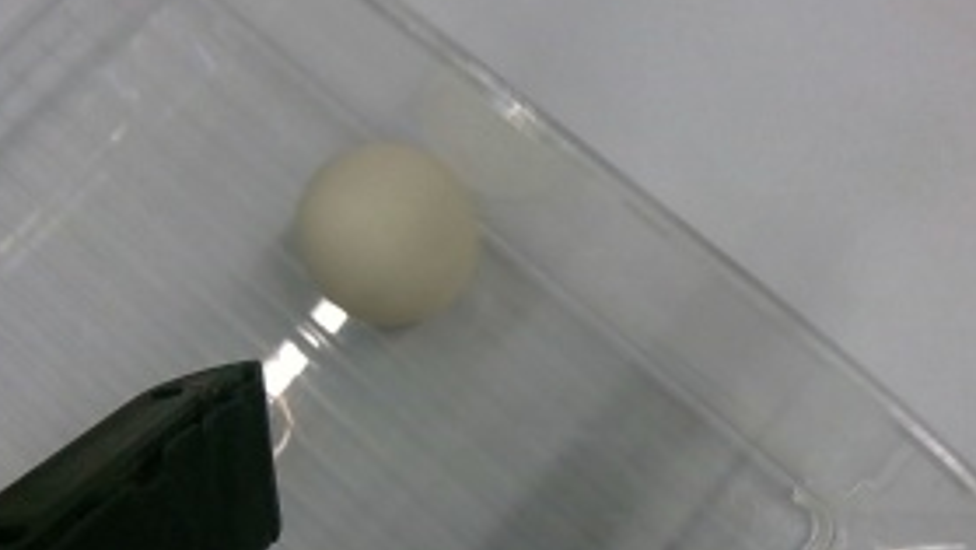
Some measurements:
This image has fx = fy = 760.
Prompt: i wonder if the white table tennis ball located at (390, 225) is wider than 2 cm
Response: Yes

Prompt: Tell me the distance from the viewpoint to the white table tennis ball located at (390, 225). Round it. Answer in a sentence.
Response: I'd estimate 19 cm.

